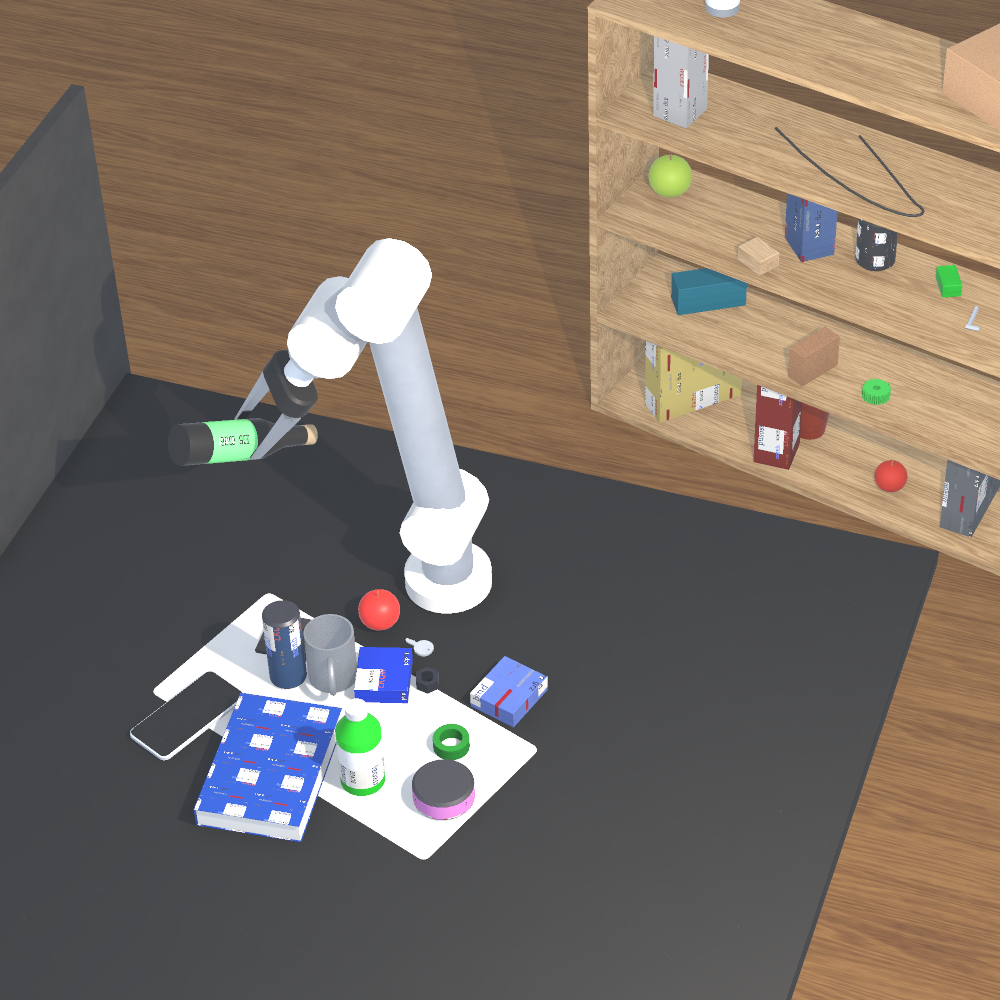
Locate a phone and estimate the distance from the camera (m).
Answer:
(186, 715), 3.778 m

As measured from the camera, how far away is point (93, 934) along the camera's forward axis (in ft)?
11.534

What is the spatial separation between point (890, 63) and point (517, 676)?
4.355ft

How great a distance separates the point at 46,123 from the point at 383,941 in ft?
4.246

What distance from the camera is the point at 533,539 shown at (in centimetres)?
402.6

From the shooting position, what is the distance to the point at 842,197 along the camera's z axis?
4555 millimetres

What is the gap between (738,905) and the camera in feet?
11.545

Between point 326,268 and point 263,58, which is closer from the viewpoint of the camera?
point 326,268

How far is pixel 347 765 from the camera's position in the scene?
3635 mm

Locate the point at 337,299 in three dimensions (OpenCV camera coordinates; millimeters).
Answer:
(-216, -267, 3576)

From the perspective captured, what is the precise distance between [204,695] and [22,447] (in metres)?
0.513

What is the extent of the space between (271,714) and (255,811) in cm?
17.5

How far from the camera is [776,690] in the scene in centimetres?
379.1

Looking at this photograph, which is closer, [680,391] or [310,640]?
[310,640]

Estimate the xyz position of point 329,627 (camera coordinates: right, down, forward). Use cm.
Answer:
(-24.2, 18.1, 381.6)

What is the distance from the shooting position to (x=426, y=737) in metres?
3.746

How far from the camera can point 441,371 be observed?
532.1cm

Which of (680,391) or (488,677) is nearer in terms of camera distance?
(488,677)

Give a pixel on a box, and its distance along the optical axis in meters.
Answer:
(508, 691), 3.765 meters
